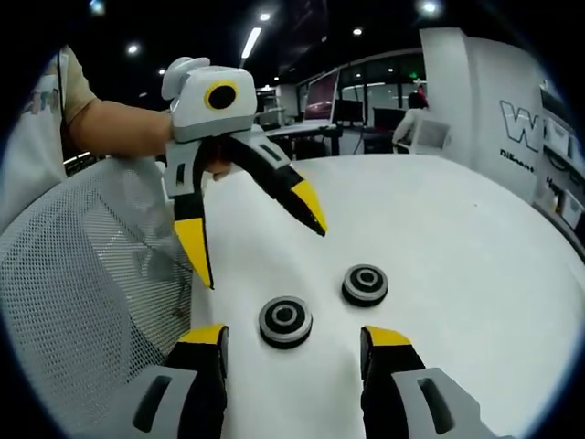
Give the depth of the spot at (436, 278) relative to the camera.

6.7 inches from the camera.

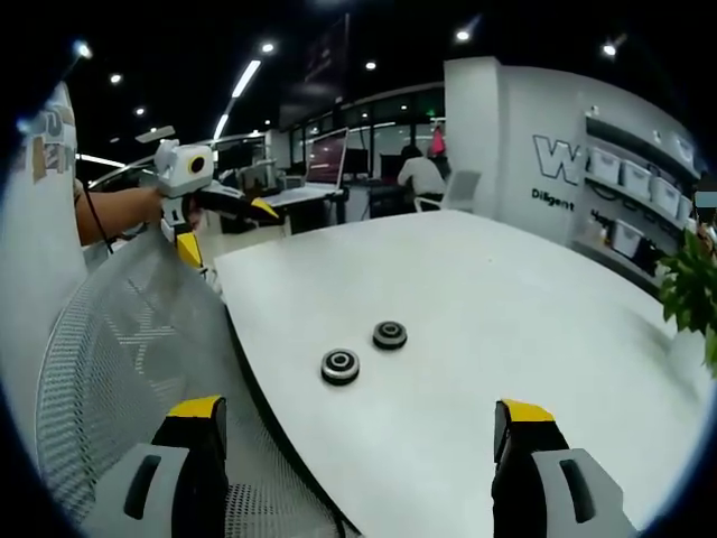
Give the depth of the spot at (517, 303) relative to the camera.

15.0 inches from the camera.

